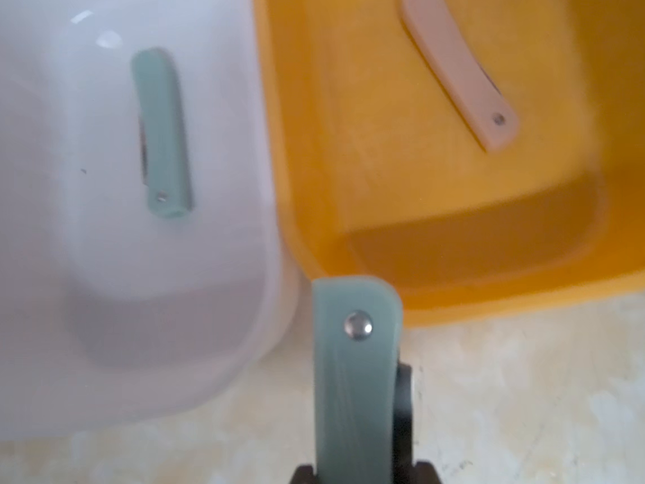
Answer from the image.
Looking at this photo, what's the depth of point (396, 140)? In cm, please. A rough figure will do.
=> 21 centimetres
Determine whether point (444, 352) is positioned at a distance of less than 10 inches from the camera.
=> yep
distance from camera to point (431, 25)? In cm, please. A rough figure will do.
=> 21 centimetres
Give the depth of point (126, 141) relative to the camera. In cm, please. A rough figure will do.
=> 24 centimetres
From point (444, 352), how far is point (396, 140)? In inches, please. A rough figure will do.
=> 4 inches
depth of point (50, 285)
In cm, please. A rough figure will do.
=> 22 centimetres
